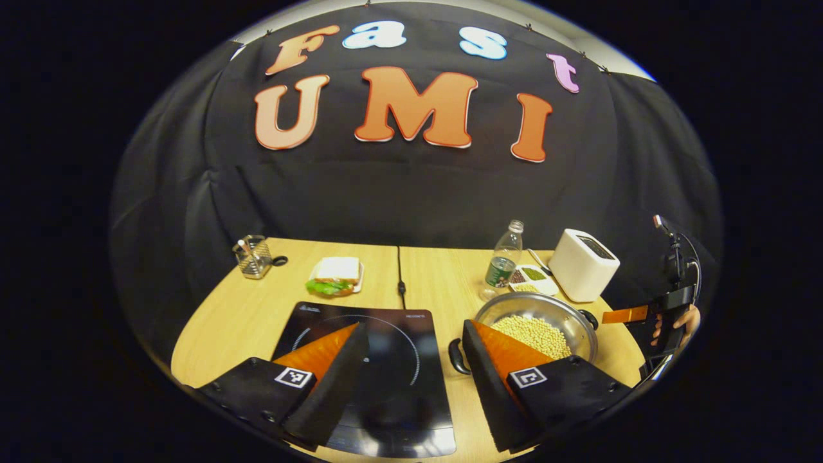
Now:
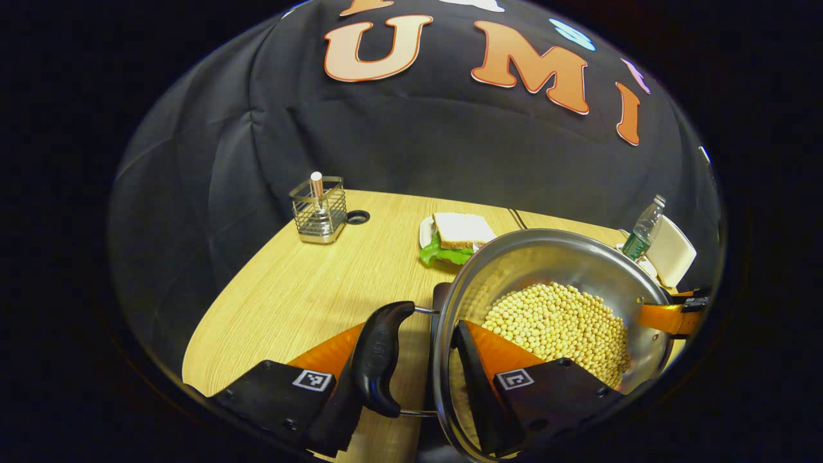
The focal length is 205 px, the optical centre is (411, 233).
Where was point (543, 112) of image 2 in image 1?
[422, 155]
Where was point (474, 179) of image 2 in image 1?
[373, 223]
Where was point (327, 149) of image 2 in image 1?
[266, 202]
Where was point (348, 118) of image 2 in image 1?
[275, 181]
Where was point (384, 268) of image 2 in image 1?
[290, 297]
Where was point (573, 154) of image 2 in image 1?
[463, 186]
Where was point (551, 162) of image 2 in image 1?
[440, 198]
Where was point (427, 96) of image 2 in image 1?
[326, 159]
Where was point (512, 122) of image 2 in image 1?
[398, 170]
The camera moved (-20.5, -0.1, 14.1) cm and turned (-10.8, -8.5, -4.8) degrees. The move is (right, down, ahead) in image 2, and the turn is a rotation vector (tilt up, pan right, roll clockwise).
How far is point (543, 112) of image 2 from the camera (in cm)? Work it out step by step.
Same point in image 1: (422, 155)
Lens distortion: too large to triangulate
Depth by eye ≈ 37.8 cm
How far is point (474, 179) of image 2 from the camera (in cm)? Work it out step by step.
Same point in image 1: (373, 223)
Lens distortion: too large to triangulate
Depth by eye ≈ 57.5 cm
